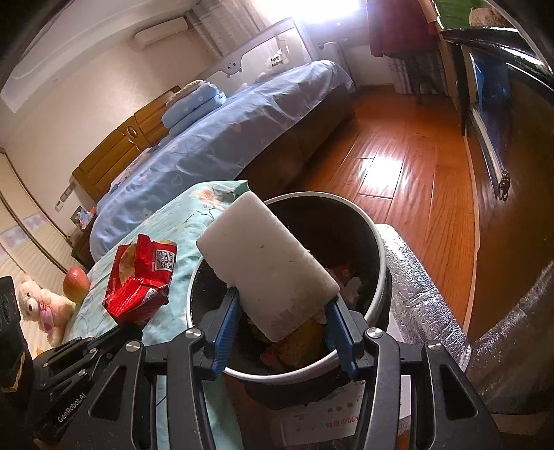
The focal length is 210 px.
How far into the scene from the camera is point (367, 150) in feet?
3.43

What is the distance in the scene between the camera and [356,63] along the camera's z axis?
1562 mm

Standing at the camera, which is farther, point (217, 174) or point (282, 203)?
point (217, 174)

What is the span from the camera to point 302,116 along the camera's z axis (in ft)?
3.09

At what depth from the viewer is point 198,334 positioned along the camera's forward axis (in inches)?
2.91

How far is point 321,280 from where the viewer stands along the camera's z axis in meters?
0.10

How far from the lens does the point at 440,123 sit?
951 mm

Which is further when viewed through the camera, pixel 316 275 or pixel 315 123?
pixel 315 123

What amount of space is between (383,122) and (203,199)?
139.4 cm

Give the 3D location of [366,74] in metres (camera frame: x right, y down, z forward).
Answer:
(0.888, -1.693, 1.614)

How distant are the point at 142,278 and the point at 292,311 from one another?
10.4cm

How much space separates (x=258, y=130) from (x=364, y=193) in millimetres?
512

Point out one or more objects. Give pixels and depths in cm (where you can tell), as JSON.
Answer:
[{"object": "wrapper", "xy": [138, 280], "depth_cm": 12.0}, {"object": "red apple", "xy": [76, 280]}, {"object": "white foam block", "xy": [266, 266], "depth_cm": 11.2}, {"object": "bin", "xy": [377, 238], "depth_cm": 16.1}, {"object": "plush toy", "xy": [37, 305]}]

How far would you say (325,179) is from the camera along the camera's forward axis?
3.341ft

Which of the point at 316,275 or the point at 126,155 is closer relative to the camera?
the point at 316,275

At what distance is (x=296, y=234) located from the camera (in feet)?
0.90

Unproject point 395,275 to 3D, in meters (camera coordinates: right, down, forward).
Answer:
(0.224, 0.076, 0.373)

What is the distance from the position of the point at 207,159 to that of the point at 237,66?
5.498ft
